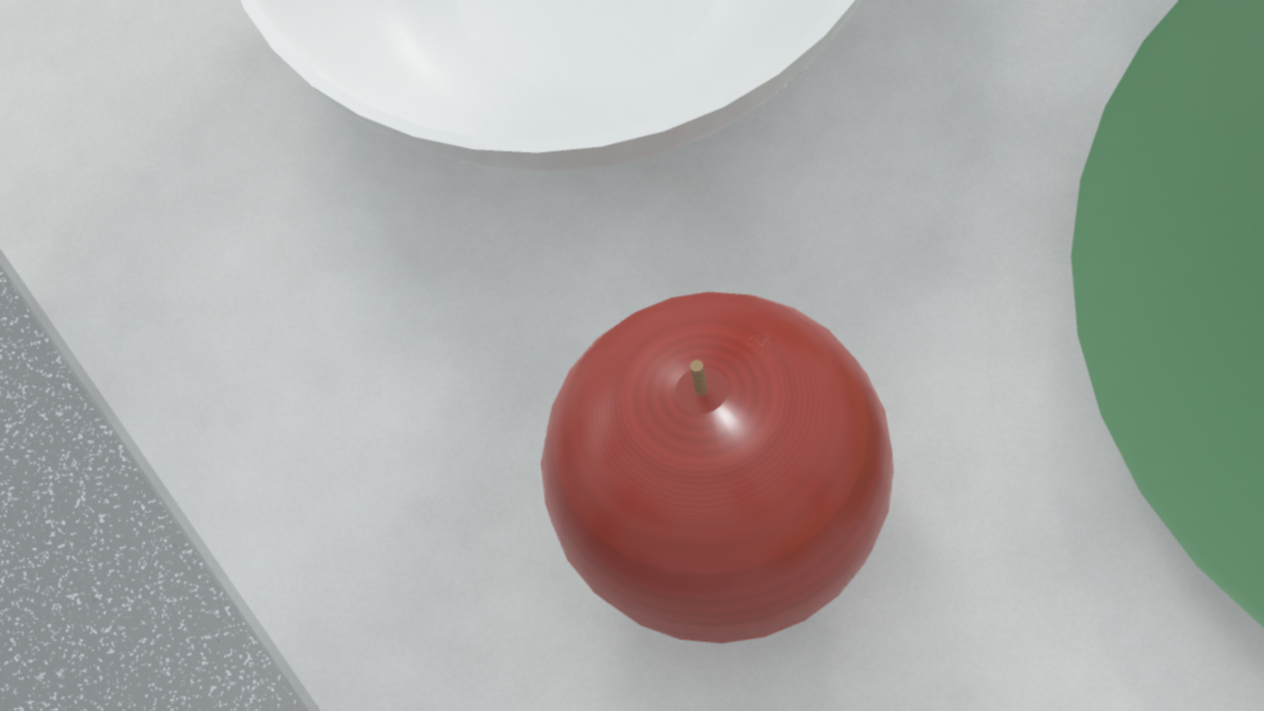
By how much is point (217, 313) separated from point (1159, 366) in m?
0.21

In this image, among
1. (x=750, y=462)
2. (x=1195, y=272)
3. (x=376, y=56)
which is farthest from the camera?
(x=376, y=56)

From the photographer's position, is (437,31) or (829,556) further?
(437,31)

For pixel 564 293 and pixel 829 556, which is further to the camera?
pixel 564 293

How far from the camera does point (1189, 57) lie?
63.8cm

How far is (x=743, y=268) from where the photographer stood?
25.23 inches

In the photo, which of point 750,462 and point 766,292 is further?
point 766,292

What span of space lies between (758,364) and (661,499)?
33 millimetres

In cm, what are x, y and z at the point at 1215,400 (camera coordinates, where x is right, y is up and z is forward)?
(12.4, -1.0, 59.8)

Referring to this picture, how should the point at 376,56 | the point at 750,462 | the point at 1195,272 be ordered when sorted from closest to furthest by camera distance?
1. the point at 750,462
2. the point at 1195,272
3. the point at 376,56

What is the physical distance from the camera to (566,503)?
56.2 centimetres

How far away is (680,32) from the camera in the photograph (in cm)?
67.0

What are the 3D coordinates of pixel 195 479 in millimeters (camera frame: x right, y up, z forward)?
(-98, -28, 631)

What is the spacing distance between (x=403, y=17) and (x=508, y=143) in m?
0.09

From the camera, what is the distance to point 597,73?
2.187ft

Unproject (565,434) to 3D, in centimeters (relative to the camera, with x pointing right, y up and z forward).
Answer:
(-1.3, -1.6, 56.3)

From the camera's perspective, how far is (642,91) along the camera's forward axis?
66.2 cm

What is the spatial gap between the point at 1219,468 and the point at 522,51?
0.643ft

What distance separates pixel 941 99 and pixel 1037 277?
53 mm

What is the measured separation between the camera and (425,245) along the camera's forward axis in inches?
25.75

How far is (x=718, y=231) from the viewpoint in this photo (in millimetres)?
646

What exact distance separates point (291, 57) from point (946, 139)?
0.15m

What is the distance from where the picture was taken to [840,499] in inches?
21.79
